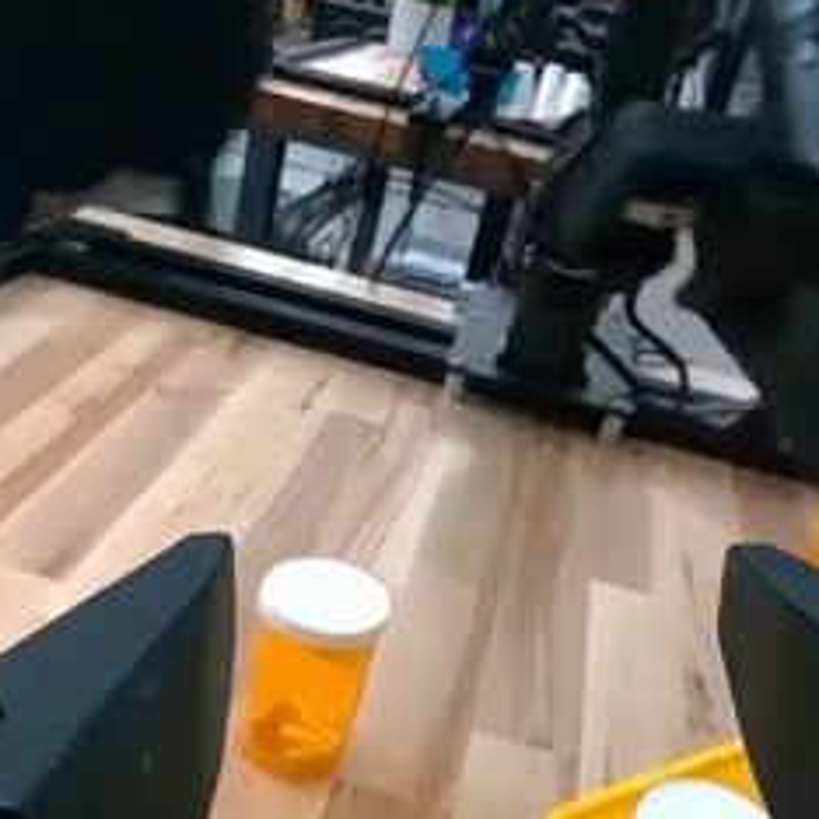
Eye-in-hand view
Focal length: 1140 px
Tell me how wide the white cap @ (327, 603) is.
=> 4 cm.
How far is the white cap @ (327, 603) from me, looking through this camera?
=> 38 cm.
